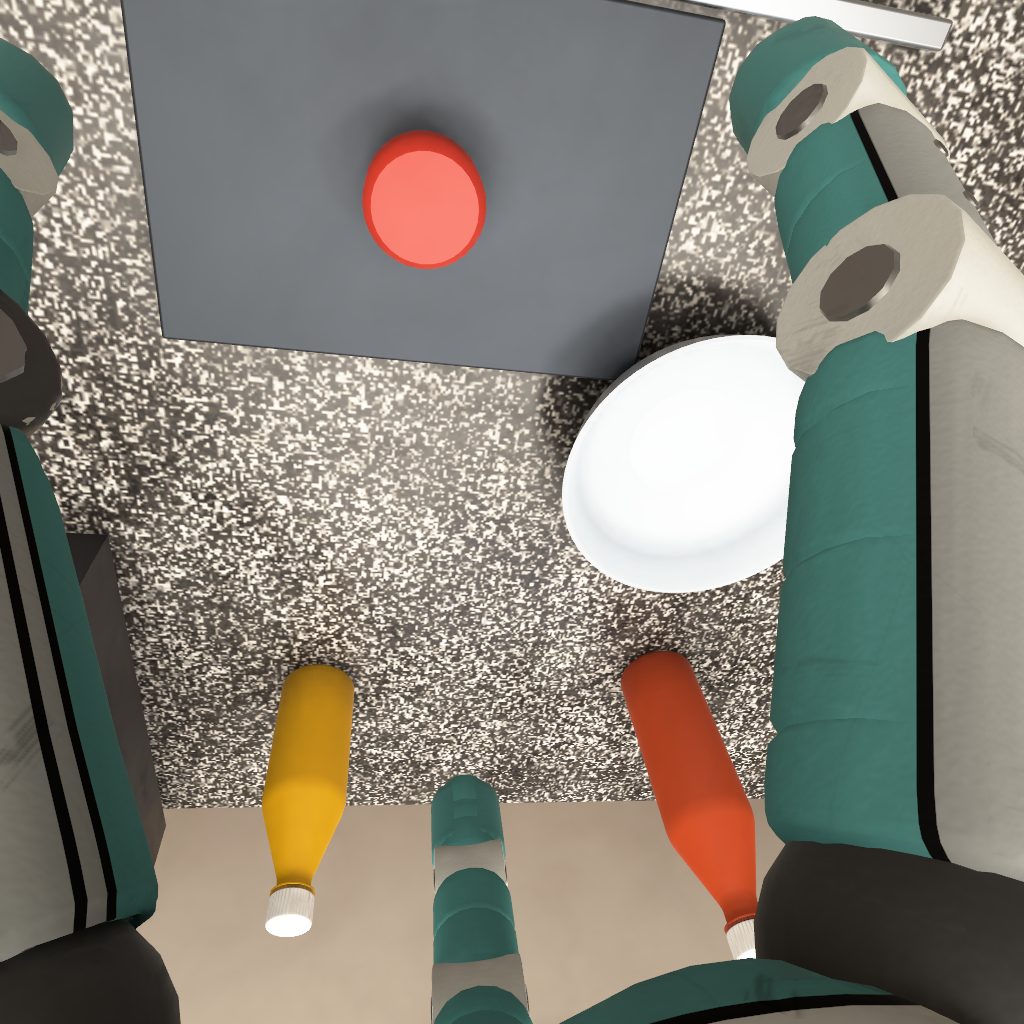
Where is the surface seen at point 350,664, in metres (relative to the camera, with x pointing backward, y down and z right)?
(-0.554, 0.117, -0.124)

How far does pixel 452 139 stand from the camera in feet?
1.124

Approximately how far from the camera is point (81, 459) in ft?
1.410

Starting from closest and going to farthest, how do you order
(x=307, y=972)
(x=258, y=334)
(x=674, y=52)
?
(x=674, y=52), (x=258, y=334), (x=307, y=972)

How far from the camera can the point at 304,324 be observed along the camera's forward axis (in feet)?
1.263

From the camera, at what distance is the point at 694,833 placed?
1.531 ft

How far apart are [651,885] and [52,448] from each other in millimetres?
1987

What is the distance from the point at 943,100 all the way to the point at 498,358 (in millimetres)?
263

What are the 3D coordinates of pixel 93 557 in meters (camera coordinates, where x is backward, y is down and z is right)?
(-0.440, 0.028, -0.254)

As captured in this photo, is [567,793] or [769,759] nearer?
[769,759]

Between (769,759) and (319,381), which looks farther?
(319,381)

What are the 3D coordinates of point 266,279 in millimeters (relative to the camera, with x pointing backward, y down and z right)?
(-369, -119, -125)

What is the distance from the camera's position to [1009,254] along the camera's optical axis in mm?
424

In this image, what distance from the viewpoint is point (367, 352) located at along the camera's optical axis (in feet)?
1.306

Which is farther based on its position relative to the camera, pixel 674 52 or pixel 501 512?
pixel 501 512

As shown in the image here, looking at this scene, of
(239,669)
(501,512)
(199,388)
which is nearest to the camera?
(199,388)

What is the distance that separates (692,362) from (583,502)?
0.107m

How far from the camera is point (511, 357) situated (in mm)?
410

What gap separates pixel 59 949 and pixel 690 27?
1.286 ft

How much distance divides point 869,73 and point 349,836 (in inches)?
84.70

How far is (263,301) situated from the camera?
376 millimetres

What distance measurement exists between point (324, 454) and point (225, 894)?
1.764 metres

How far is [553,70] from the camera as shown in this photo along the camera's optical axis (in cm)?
33.1
